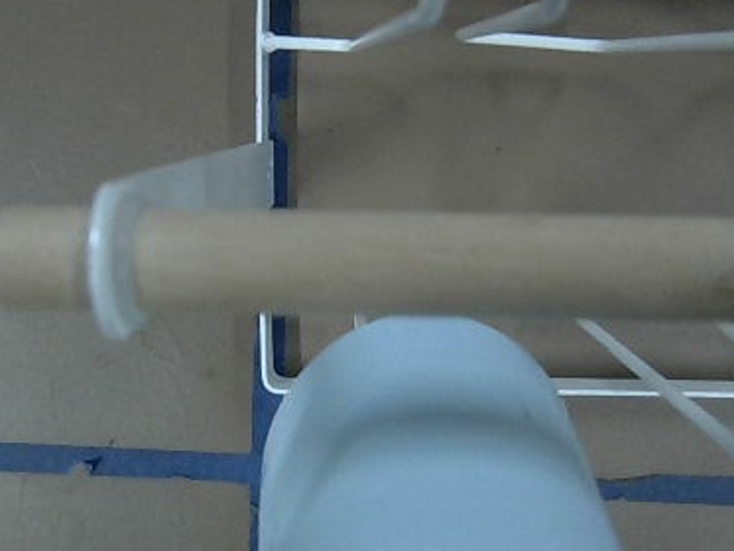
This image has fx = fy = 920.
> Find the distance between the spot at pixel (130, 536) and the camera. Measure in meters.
0.302 meters
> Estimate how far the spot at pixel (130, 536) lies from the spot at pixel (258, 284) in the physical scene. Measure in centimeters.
22.0 centimeters
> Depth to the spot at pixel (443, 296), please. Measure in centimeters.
11.1 centimeters
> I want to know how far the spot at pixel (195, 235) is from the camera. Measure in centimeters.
11.1 centimeters
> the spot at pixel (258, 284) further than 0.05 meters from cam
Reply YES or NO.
YES
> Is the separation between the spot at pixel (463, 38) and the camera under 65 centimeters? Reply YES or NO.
YES
